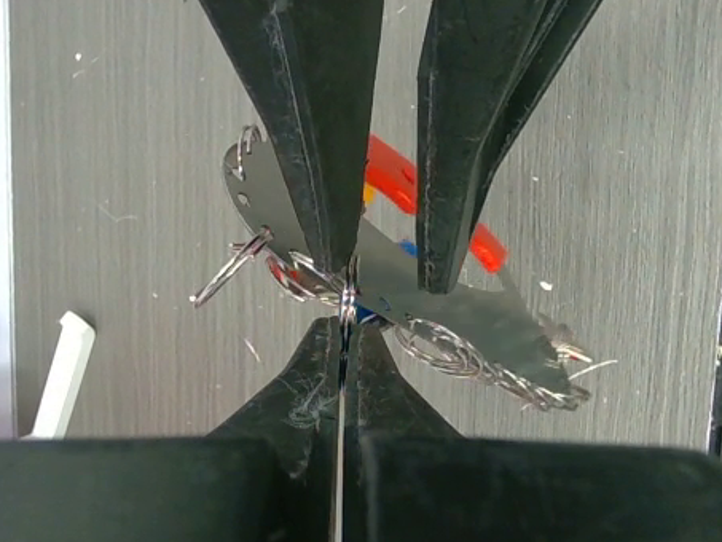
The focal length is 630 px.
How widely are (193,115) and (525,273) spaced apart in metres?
0.334

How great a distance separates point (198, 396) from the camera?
1.994 feet

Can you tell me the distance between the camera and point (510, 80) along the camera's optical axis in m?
0.092

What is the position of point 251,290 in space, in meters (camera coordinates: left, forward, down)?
(0.101, 0.572, 0.018)

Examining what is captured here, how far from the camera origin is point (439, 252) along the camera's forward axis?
0.121 meters

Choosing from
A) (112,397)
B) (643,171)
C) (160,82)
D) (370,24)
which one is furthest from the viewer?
(112,397)

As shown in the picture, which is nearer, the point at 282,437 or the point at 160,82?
the point at 282,437

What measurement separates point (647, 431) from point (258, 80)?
0.433 metres

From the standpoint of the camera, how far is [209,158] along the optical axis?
576 millimetres

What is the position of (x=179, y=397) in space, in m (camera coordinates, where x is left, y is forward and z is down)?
(0.181, 0.618, 0.126)

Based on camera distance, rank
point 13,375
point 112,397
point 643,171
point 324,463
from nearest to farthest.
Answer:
1. point 324,463
2. point 643,171
3. point 112,397
4. point 13,375

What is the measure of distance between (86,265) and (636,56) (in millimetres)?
547

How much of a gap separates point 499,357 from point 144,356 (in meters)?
0.531

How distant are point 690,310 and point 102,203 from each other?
21.33 inches

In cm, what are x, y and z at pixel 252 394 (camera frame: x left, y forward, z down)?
(10.1, 58.2, 11.5)

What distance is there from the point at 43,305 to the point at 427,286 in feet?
2.182

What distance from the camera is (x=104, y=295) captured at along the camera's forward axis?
0.646 m

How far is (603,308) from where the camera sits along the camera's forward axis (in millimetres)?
451

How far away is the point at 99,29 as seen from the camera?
2.021 feet

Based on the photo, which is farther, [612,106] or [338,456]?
[612,106]

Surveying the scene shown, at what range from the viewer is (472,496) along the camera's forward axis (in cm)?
3.2

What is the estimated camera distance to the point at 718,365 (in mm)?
426

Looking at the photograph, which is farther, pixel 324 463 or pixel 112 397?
pixel 112 397
